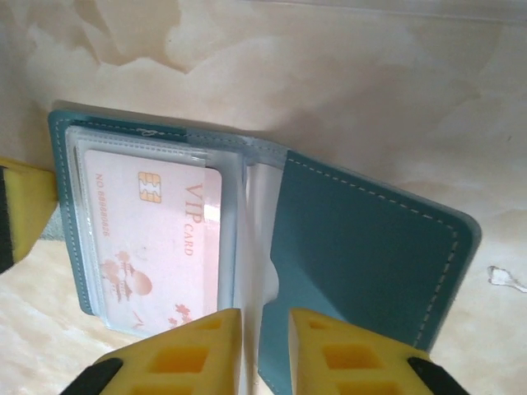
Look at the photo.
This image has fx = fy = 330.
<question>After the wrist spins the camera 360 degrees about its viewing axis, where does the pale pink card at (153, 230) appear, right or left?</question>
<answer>Left</answer>
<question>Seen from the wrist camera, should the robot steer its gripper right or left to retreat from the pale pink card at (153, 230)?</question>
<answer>Right</answer>
